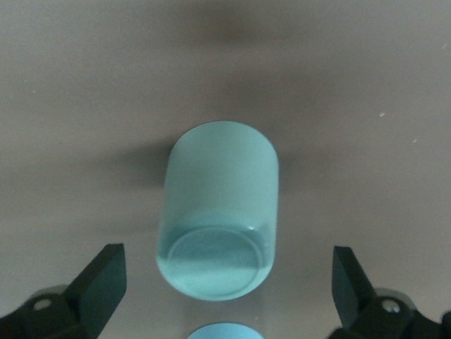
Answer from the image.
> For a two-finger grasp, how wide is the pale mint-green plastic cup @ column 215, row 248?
Close to 0.057 meters.
